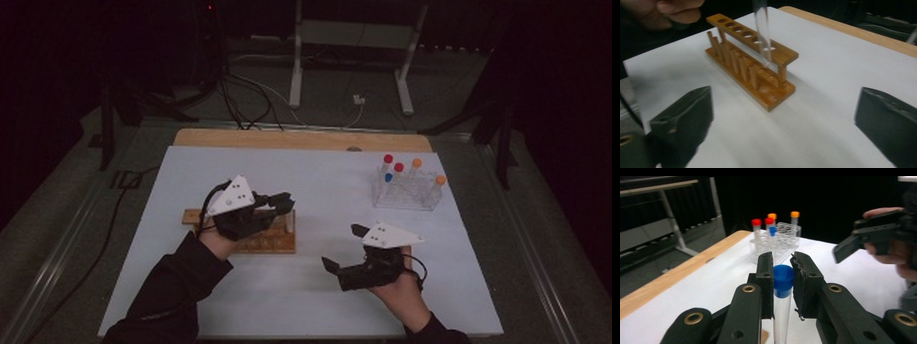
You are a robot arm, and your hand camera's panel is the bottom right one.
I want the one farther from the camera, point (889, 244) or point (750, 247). point (750, 247)
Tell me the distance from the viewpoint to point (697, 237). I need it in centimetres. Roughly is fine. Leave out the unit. 206
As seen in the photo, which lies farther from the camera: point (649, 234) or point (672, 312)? point (649, 234)
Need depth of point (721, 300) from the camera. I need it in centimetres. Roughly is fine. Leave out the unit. 33
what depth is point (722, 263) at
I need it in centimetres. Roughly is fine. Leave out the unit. 45
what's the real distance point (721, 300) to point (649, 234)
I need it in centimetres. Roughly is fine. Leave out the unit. 156
